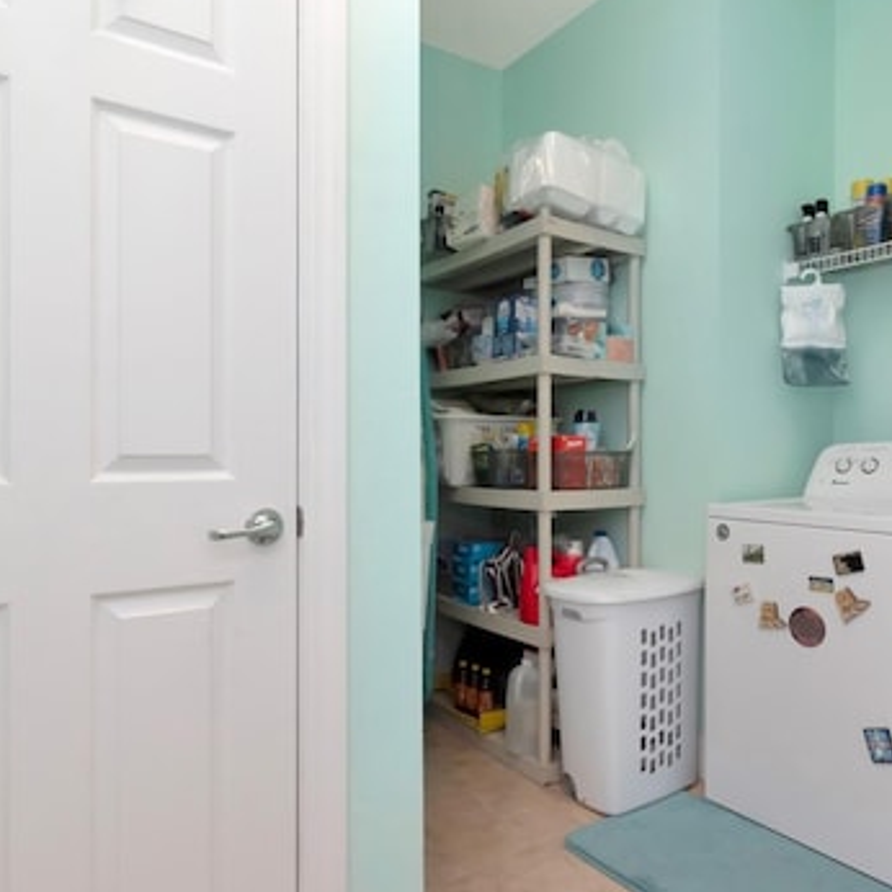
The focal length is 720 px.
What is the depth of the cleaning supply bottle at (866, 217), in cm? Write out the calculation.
Edges: (868, 180), (870, 245)
Physical size: about 20.5 cm
Size in pixels = sqrt((870 - 868)^2 + (245 - 180)^2) = 65 px
Depth = focal length * physical size / size in pixels = 720 * 20.5 / 65 = 227.1 cm
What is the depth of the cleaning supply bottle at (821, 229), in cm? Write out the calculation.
Edges: (819, 197), (819, 254)
Physical size: about 18.4 cm
Size in pixels = 254 - 197 = 57 px
Depth = focal length * physical size / size in pixels = 720 * 18.4 / 57 = 232.4 cm
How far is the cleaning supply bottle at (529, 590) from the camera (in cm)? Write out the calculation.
Edges: (529, 544), (529, 625)
Physical size: about 26.9 cm
Size in pixels = 625 - 544 = 81 px
Depth = focal length * physical size / size in pixels = 720 * 26.9 / 81 = 239.1 cm
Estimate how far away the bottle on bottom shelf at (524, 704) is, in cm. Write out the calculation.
Edges: (524, 652), (520, 758)
Physical size: about 35.5 cm
Size in pixels = sqrt((524 - 520)^2 + (758 - 652)^2) = 106 px
Depth = focal length * physical size / size in pixels = 720 * 35.5 / 106 = 241.1 cm
